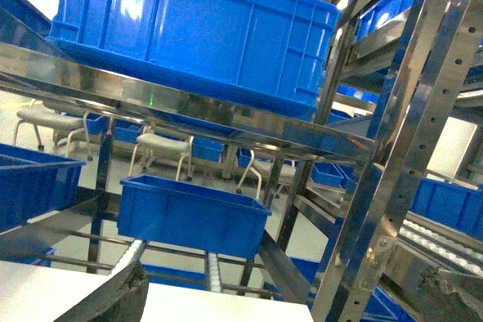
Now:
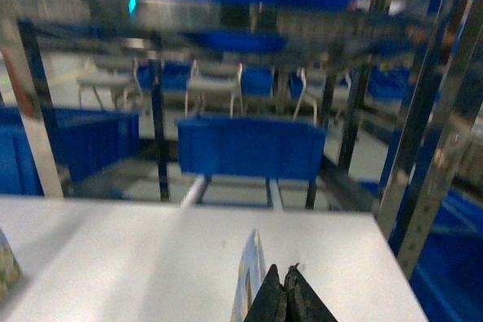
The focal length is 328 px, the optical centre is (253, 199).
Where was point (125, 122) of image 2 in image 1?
[65, 169]
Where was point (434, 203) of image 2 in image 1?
[364, 297]
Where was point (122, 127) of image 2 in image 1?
[61, 175]
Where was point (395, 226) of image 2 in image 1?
[327, 314]
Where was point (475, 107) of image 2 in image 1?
[401, 216]
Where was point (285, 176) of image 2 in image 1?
[226, 251]
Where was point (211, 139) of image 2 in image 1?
[155, 203]
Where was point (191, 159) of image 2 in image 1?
[131, 221]
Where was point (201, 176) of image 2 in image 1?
[139, 242]
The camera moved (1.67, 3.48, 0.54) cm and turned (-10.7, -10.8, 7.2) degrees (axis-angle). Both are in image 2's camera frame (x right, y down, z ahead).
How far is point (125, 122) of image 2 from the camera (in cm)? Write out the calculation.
Same point in image 1: (65, 169)
Lens distortion: small
With the camera's turn undone = (65, 169) rotated by (10.7, 10.8, -7.2) degrees = (130, 130)
Disparity in y = 130 - 122 = 8 px, too small to triangulate
Depth ≈ 113.5 cm
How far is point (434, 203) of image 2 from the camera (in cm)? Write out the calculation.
Same point in image 1: (364, 297)
Lens distortion: small
With the camera's turn undone = (364, 297) rotated by (10.7, 10.8, -7.2) degrees = (442, 220)
Disparity in y = 220 - 203 = 17 px
Pixels from centre = 220 - 199 = 21 px
Depth = (focal length * move down - pixels from centre * move ahead) / disparity = (328 * 3.48 - 21 * 0.54) / 17 = (1141.44 - 11.34) / 17 = 1130.1 / 17 = 66.5 cm
